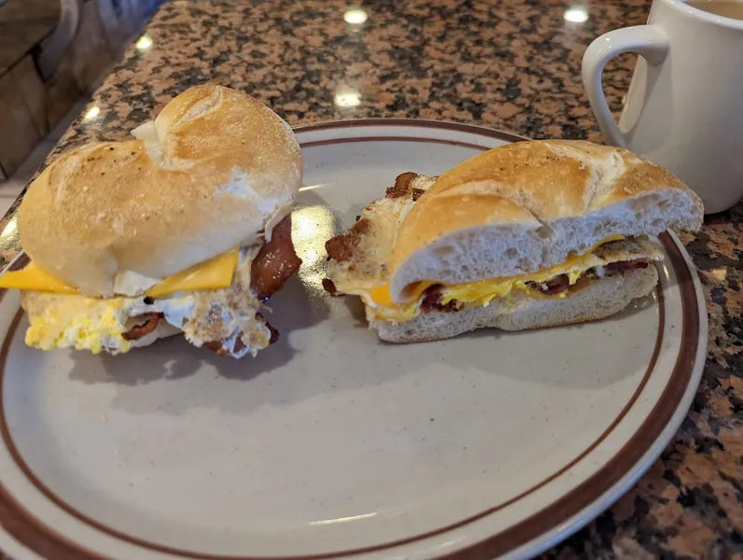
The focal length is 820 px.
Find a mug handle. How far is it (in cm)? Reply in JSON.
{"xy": [609, 49], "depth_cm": 29.3}
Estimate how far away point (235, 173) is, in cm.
27.0
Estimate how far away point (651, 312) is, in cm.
28.4
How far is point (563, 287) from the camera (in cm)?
28.2
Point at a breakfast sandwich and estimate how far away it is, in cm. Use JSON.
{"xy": [511, 241], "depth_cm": 26.6}
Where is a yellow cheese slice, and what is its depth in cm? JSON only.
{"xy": [483, 286], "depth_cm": 27.9}
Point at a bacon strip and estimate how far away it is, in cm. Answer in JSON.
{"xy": [274, 262], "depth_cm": 28.6}
